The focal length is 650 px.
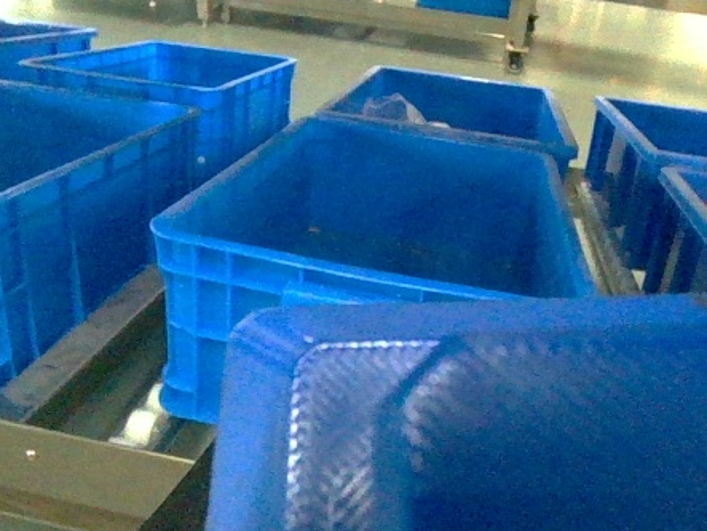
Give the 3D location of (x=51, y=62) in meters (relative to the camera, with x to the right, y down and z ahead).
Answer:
(-0.464, -0.314, 1.018)

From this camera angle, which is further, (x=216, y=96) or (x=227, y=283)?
(x=216, y=96)

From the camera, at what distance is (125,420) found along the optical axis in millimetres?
552

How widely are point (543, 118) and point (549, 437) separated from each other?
3.654 feet

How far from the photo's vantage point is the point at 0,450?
50.0cm

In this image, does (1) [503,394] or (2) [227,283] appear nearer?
(1) [503,394]

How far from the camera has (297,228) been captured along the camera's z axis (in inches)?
32.84

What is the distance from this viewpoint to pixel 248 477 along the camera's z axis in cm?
9.7

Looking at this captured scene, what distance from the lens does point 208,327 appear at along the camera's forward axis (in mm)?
488

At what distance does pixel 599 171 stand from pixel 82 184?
89.3cm

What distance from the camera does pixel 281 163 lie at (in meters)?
0.725

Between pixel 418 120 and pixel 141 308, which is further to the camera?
pixel 418 120

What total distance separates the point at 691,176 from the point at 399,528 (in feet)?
2.609

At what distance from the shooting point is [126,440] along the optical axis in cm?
52.9

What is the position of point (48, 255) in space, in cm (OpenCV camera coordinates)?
(-25.5, -0.9, 56.1)

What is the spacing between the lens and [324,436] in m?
0.104

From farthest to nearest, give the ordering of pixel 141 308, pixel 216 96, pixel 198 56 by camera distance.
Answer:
pixel 198 56
pixel 216 96
pixel 141 308

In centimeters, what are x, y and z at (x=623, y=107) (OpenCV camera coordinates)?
(50.7, -29.8, 117.2)

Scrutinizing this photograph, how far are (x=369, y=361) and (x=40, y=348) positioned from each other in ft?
1.721

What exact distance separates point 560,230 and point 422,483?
0.497m

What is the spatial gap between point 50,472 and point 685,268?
612mm

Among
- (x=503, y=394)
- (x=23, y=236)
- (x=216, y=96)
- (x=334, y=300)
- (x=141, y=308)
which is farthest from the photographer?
(x=216, y=96)

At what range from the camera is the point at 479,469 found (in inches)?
3.73
